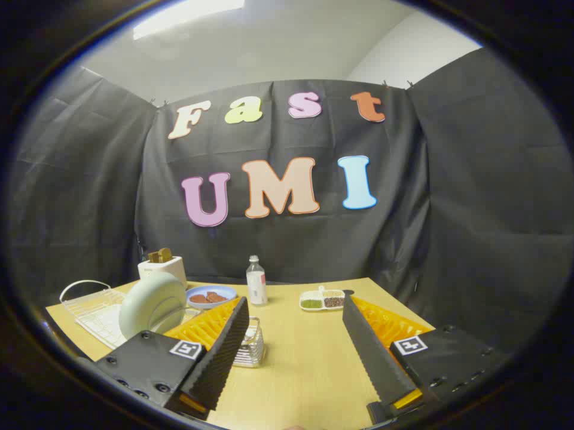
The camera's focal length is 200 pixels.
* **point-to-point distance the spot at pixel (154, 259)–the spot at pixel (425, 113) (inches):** 64.6
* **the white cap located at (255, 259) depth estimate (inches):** 24.4
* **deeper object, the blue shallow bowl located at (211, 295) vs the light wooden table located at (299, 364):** blue shallow bowl
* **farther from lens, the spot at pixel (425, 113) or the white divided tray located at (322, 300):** spot at pixel (425, 113)
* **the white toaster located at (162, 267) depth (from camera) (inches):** 21.9
